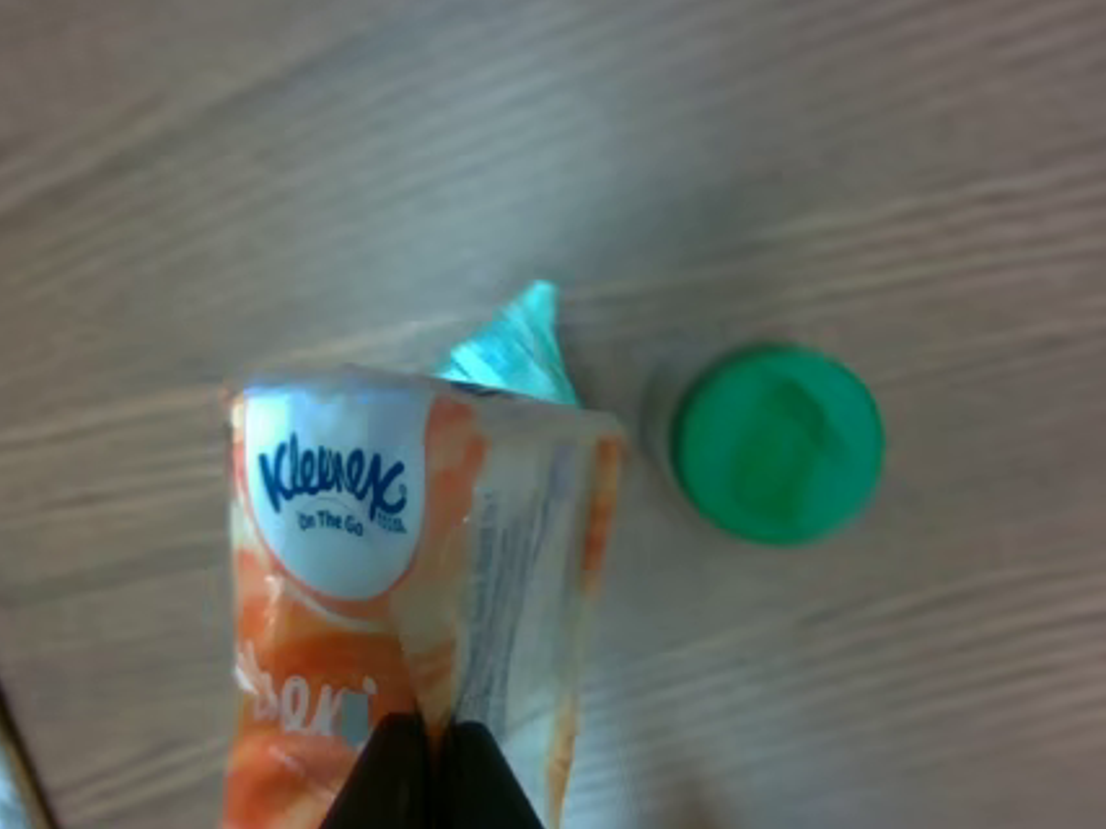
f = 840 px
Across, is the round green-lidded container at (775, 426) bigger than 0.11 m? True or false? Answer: false
